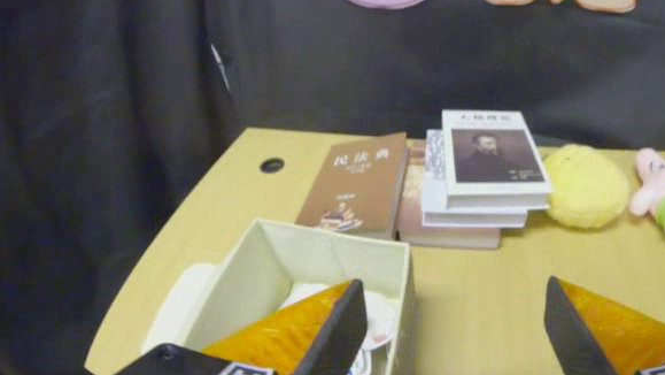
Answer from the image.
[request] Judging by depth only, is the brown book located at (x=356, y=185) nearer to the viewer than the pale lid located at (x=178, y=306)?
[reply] Nope
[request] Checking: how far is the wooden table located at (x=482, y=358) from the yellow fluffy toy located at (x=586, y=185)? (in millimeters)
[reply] 357mm
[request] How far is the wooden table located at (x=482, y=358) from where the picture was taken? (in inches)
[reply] 16.1in
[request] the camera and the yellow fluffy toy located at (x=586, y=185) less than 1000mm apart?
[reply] Yep
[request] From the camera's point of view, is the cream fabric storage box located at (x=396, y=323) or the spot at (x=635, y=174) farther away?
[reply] The spot at (x=635, y=174)
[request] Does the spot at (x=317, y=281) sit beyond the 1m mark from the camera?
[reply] Nope
